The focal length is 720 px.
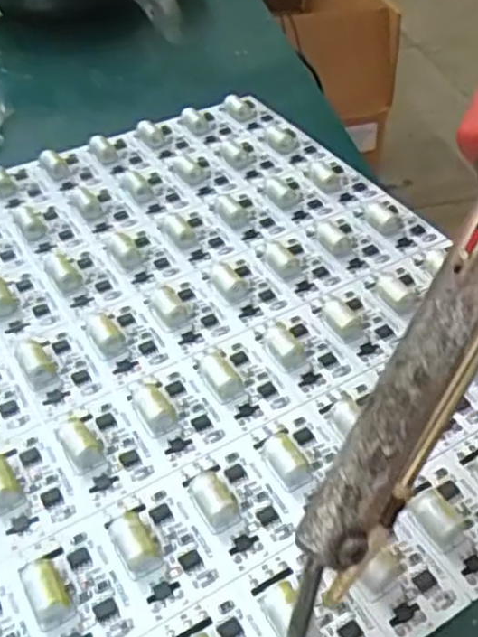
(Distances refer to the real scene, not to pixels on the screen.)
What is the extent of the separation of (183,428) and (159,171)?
0.448 feet

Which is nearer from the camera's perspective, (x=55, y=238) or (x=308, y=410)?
(x=308, y=410)

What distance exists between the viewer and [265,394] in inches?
8.48

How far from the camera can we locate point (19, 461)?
202mm

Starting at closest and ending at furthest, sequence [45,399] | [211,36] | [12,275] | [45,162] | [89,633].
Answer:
[89,633] < [45,399] < [12,275] < [45,162] < [211,36]

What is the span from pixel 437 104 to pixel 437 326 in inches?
67.03

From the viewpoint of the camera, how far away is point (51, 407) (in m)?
0.22

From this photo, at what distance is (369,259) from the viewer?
0.846 feet

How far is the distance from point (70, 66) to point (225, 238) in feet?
0.58

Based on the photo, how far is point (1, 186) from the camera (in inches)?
11.66

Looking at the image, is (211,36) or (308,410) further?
(211,36)

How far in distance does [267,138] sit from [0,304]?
140 mm

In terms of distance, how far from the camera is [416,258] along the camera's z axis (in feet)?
0.84

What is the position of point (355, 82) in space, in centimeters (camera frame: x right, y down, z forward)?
(17.2, -34.7, 104.8)

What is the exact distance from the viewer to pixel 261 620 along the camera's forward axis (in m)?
0.17

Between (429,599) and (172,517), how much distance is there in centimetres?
6.7

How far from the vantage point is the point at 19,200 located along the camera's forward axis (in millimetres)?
294

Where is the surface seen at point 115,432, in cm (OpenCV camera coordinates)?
(-3.5, 3.2, 20.8)

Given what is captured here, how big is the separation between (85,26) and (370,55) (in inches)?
28.12

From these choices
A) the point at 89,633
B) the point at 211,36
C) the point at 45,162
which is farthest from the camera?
the point at 211,36

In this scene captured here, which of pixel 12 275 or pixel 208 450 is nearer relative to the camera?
pixel 208 450

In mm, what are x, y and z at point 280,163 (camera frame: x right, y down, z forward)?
(18, -66, 305)

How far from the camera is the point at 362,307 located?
0.788 ft
